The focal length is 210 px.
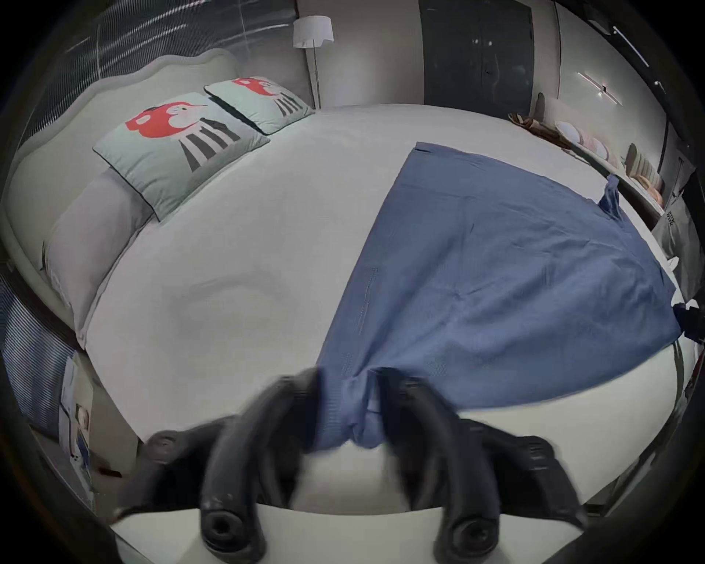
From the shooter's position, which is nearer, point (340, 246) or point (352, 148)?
point (340, 246)

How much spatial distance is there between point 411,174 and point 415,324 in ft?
0.834

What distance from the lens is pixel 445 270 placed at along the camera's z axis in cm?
19.4

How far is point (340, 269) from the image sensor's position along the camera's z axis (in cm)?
17.7

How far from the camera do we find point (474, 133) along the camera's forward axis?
434 millimetres

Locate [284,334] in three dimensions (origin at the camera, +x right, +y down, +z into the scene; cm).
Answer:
(-5.1, 3.9, 14.6)

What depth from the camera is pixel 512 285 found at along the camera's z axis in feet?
0.546

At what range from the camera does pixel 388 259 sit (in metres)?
0.208

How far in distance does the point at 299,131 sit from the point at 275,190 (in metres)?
0.449

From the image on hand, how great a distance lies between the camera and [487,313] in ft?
0.511

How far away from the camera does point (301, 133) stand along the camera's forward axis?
0.530 meters

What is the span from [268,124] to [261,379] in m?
0.862

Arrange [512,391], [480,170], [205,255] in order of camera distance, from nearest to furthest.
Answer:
[512,391], [205,255], [480,170]

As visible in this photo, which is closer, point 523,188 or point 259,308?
point 259,308

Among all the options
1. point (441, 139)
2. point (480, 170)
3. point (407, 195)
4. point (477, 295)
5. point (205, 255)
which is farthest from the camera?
point (441, 139)

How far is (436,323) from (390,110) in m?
0.897

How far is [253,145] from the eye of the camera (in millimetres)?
470

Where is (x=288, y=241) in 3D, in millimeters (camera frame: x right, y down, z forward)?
(-68, -42, 209)

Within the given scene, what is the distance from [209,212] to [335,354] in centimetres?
31.2

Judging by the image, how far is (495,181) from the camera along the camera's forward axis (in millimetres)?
291

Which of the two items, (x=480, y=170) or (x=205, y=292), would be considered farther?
(x=480, y=170)

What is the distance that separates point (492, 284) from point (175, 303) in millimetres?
331

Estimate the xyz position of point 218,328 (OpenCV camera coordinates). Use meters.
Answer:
(-0.116, 0.040, 0.154)
